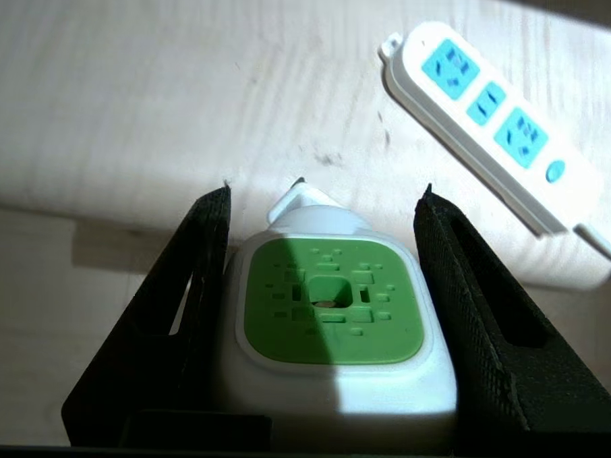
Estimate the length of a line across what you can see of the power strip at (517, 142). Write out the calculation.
Physical size ≈ 5.7 cm
Edge pixels: (481, 180), (544, 116)
Size in pixels = √((544 - 481)² + (180 - 116)²) = 90 px
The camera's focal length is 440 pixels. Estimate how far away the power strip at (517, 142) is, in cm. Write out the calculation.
Depth = focal length · physical size / size in pixels = 440 · 5.7 / 90 = 27.9 cm
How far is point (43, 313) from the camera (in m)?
0.906
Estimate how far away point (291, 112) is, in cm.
28.8
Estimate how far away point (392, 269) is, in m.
0.086
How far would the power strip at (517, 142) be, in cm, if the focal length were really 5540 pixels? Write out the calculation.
Depth = focal length · physical size / size in pixels = 5540 · 5.7 / 90 = 350.9 cm
